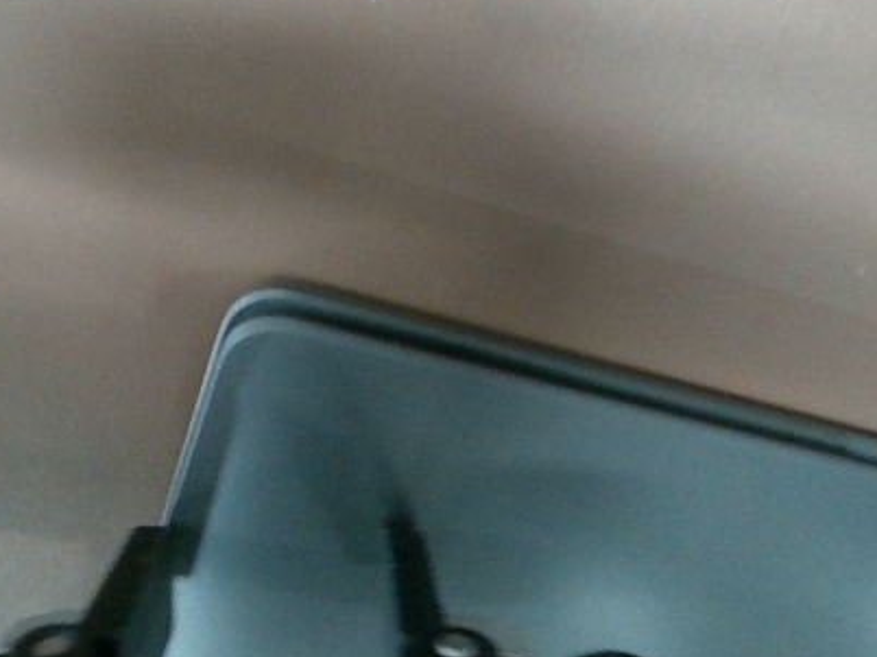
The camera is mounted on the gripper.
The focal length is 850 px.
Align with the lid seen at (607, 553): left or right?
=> Right.
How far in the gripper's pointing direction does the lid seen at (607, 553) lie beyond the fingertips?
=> About 0.5 in.
